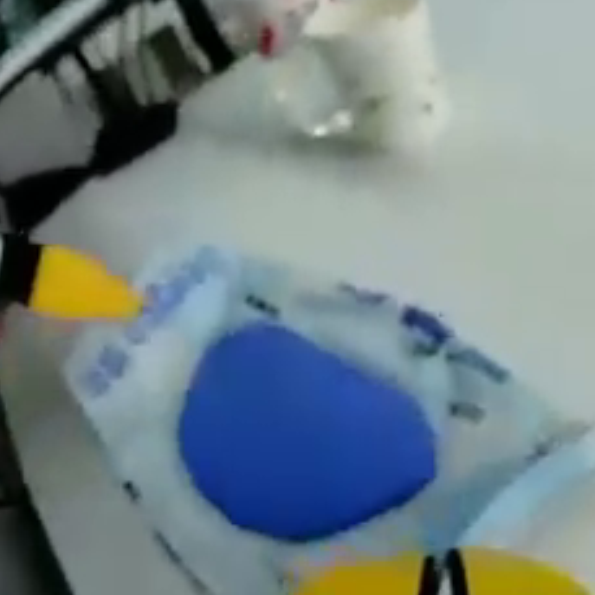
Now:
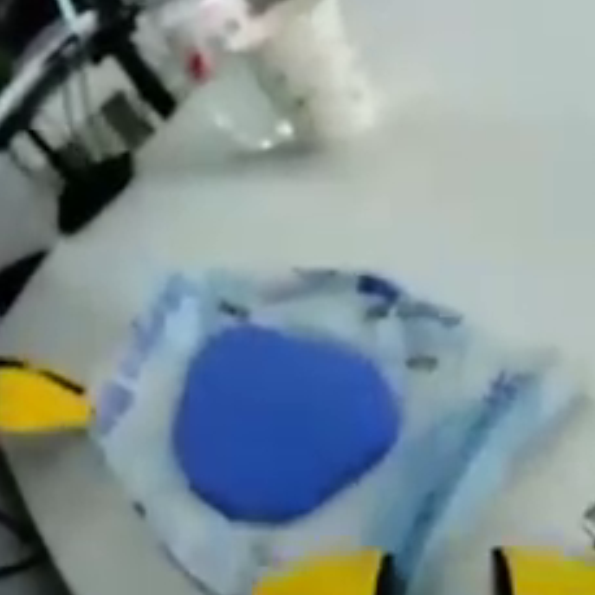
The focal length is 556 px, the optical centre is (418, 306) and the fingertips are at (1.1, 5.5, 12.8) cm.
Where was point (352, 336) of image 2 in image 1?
[391, 366]
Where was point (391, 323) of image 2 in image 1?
[437, 364]
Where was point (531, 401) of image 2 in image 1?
[568, 469]
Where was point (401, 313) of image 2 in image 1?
[449, 355]
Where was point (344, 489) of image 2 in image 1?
[369, 522]
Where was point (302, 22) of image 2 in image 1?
[388, 24]
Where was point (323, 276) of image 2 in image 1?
[369, 298]
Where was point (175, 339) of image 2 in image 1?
[193, 316]
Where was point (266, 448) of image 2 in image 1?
[285, 466]
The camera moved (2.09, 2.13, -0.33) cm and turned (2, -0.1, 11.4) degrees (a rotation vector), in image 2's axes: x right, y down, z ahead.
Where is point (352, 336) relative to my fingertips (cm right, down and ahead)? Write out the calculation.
In image 1: (391, 366)
Lens distortion: small
Corrected for the turn = (391, 366) rotated by (-2, 0.1, -11.4) degrees = (406, 390)
Parallax in x = 406 - 352 = 54 px
Pixels from centre = 406 - 418 = -12 px
Depth = (focal length * move right - pixels from centre * move ahead) / parallax = (556 * 2.09 - (-12) * (-0.33)) / 54 = (1162.04 - 3.96) / 54 = 1158.08 / 54 = 21.4 cm
Right of the camera = (x - centre x) * depth / focal length = (352 - 418) * 21.4 / 556 = -2.5 cm
Down from the camera = (y - centre y) * depth / focal length = (336 - 306) * 21.4 / 556 = 1.2 cm
From the fingertips = (right, down, depth) - fingertips = (-2.5, 1.2, 21.4) - (1.1, 5.5, 12.8) = (-3.6, -4.3, 8.6) cm
Would closing now pinch that exact spot? no
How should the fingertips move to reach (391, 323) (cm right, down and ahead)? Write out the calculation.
In image 1: (437, 364)
Lens distortion: small
Corrected for the turn = (437, 364) rotated by (-2, 0.1, -11.4) degrees = (451, 379)
Parallax in x = 451 - 391 = 60 px
Pixels from centre = 451 - 418 = 33 px
Depth = (focal length * move right - pixels from centre * move ahead) / parallax = (556 * 2.09 - 33 * (-0.33)) / 60 = (1162.04 - (-10.89)) / 60 = 1172.93 / 60 = 19.5 cm
Right of the camera = (x - centre x) * depth / focal length = (391 - 418) * 19.5 / 556 = -0.9 cm
Down from the camera = (y - centre y) * depth / focal length = (323 - 306) * 19.5 / 556 = 0.6 cm
From the fingertips = (right, down, depth) - fingertips = (-0.9, 0.6, 19.5) - (1.1, 5.5, 12.8) = (-2.0, -4.9, 6.7) cm
Would closing now pinch that exact spot? no
